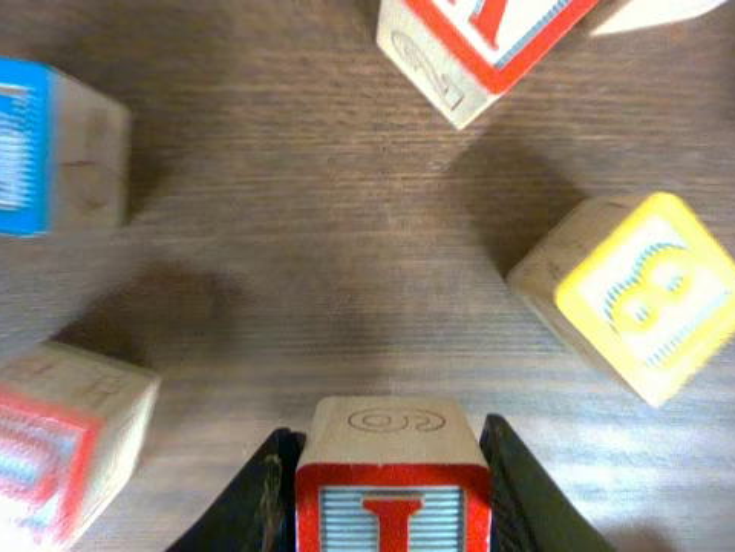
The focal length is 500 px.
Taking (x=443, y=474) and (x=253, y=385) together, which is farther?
(x=253, y=385)

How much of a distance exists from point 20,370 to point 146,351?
0.027 m

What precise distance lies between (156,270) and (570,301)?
0.312ft

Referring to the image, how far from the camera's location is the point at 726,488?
0.131m

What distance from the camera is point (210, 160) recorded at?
0.396ft

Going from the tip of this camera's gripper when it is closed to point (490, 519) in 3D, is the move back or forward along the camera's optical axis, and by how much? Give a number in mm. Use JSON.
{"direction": "back", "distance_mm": 18}

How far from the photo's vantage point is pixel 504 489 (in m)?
0.070

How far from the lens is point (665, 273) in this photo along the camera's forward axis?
0.094m

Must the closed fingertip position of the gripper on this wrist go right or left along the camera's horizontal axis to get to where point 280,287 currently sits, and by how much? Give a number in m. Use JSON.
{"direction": "left", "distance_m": 0.022}

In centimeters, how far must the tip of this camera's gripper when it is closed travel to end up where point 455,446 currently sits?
2.0

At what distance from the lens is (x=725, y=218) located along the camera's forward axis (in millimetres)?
124

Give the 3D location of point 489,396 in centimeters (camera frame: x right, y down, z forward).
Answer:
(3.1, 3.1, 12.7)

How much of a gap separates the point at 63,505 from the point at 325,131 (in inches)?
3.79

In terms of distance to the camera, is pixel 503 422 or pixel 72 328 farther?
pixel 72 328

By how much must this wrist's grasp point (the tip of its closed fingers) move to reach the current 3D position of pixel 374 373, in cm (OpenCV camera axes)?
(0.1, -0.9, 3.1)

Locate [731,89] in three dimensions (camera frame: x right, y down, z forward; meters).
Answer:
(0.091, -0.046, 0.121)

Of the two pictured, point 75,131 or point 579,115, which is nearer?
point 75,131

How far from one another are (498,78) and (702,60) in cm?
6.9

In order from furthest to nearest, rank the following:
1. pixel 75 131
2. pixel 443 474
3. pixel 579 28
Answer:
pixel 579 28 > pixel 75 131 > pixel 443 474

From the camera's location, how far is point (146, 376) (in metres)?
0.122

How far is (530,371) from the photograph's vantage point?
0.127 m

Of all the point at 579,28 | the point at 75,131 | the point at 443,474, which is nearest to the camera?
the point at 443,474

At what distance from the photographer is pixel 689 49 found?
0.393ft

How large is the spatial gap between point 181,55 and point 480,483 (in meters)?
0.112

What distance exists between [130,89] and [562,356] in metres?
0.125

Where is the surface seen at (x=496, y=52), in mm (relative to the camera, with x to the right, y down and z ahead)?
(23, -40, 89)

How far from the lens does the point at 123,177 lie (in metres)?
0.120
